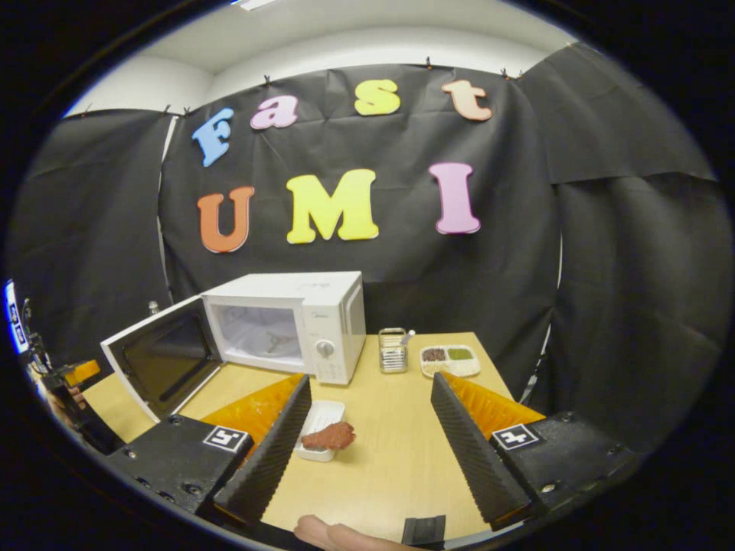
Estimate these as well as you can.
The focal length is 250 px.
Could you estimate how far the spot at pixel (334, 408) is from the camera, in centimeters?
Roughly 42.3 cm.
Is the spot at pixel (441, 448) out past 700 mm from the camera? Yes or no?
No.
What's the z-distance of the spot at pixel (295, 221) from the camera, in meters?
Maybe 0.927 m.
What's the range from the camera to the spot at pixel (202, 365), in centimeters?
The spot at pixel (202, 365) sits about 53.8 cm away.
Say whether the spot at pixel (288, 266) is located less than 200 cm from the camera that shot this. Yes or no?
Yes.
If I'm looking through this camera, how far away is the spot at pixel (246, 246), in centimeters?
Close to 94.2 cm.
